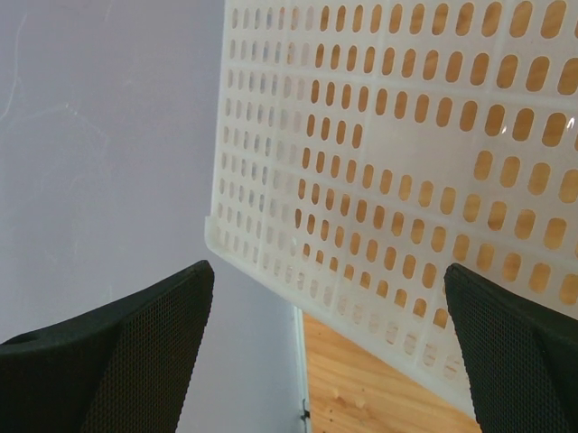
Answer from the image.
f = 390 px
**Question:** From the white basket at (500,162), how far is the point at (147,133)? Use cm. Say it as you would aloud.
**Answer:** twenty-eight centimetres

**Question:** Does the white basket at (500,162) sit beyond the 10 centimetres mark from the camera? (Y/N)
**Answer:** Y

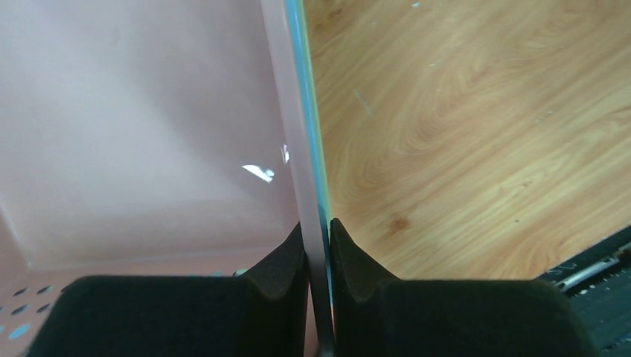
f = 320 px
**Question:** From the point at (234,143), how far is the pink wall at (148,134)? Use cm. Say it as you would aloud.
**Answer:** six centimetres

**Question:** Does the point at (378,182) sit beyond the 10 centimetres mark from the camera? (Y/N)
**Answer:** Y

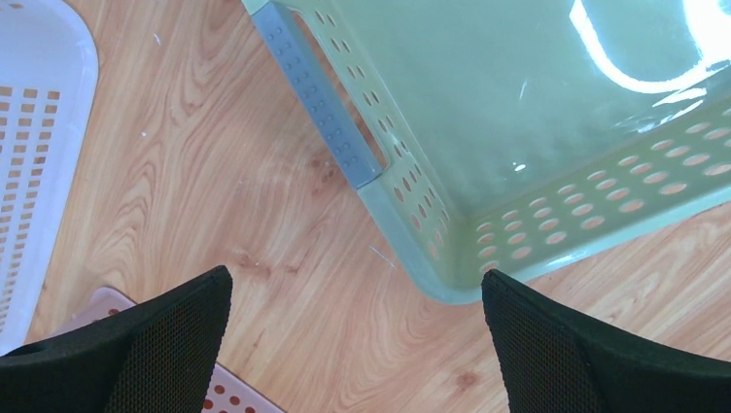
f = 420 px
**Question:** From the point at (471,28), how far is the green basket at (521,100)? Use cm. Say it as you would aloud.
**Answer:** five centimetres

**Question:** Does the point at (295,325) sit beyond the 41 centimetres mark from the camera? (Y/N)
**Answer:** N

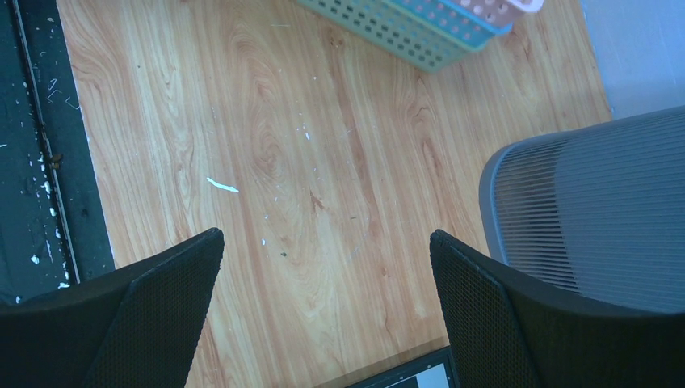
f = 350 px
**Question:** From the grey bin at (598,202), how far is the point at (495,180)? Use cm. Say it as you would aloud.
**Answer:** thirteen centimetres

**Question:** Does the teal basket at (396,28) sit beyond the 20 centimetres mark from the camera? (Y/N)
**Answer:** Y

